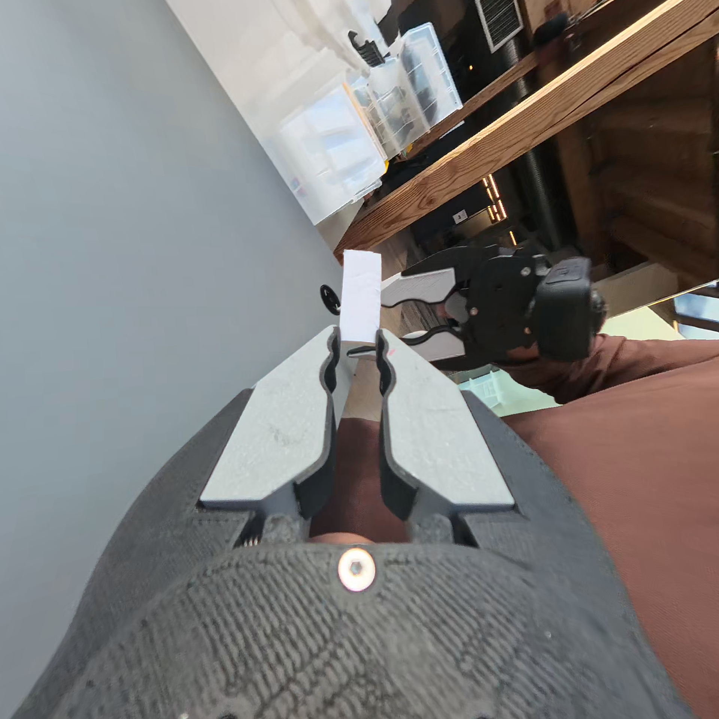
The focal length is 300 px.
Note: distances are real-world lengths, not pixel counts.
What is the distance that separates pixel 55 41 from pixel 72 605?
10.43 inches

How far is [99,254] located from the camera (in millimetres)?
140

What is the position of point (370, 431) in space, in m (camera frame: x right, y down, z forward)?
(0.015, 0.098, 0.410)

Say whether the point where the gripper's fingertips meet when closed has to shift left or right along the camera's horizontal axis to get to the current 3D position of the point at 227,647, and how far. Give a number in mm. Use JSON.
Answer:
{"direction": "left", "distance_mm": 18}

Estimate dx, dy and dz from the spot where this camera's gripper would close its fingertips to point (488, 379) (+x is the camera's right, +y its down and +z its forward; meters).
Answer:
(0.995, 0.173, 2.181)

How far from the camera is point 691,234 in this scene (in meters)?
3.49

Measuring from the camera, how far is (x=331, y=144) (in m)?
0.78

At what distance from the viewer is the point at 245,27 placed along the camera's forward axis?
11.29 inches

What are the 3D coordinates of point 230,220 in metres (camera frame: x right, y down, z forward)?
(-0.098, -0.105, 0.227)

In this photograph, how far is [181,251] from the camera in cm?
18.0

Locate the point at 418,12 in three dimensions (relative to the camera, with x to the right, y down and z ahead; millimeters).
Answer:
(930, -5508, 4789)

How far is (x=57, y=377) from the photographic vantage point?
11.2 cm

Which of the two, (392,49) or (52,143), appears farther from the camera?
(392,49)

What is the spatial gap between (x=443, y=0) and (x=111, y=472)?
24.158 ft

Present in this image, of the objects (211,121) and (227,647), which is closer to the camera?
(227,647)

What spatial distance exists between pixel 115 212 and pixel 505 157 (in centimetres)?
179.5

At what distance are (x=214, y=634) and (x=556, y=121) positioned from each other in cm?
194.0

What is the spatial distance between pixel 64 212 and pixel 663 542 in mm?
380

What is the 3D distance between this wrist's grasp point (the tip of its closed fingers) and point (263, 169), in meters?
0.24

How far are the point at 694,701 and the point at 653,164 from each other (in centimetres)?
589.9

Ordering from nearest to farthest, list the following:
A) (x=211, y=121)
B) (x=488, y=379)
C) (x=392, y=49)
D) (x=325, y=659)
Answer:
(x=325, y=659)
(x=211, y=121)
(x=392, y=49)
(x=488, y=379)

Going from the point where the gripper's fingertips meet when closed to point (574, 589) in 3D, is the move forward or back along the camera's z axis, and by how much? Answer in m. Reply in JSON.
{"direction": "back", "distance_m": 0.101}

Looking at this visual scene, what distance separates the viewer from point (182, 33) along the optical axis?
26.1 cm

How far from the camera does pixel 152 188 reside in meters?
0.18

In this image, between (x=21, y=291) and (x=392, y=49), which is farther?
(x=392, y=49)

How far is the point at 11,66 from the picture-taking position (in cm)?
13.8

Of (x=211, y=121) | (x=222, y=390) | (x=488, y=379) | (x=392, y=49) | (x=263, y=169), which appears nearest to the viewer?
(x=222, y=390)
